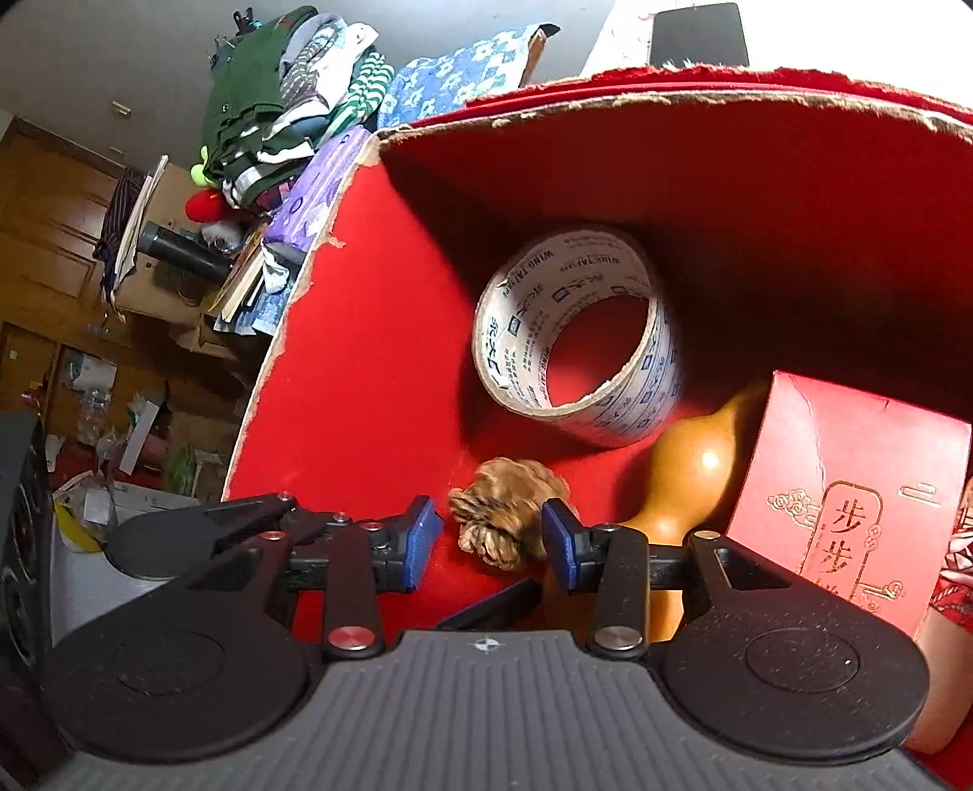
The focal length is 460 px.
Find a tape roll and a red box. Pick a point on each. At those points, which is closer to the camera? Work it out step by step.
Tape roll: pixel (579, 268), depth ≈ 18.3 cm
Red box: pixel (852, 487), depth ≈ 9.5 cm
Depths: 9.5 < 18.3
Closer to the camera: red box
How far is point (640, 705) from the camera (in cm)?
4.3
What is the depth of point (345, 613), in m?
0.06
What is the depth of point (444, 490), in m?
0.23
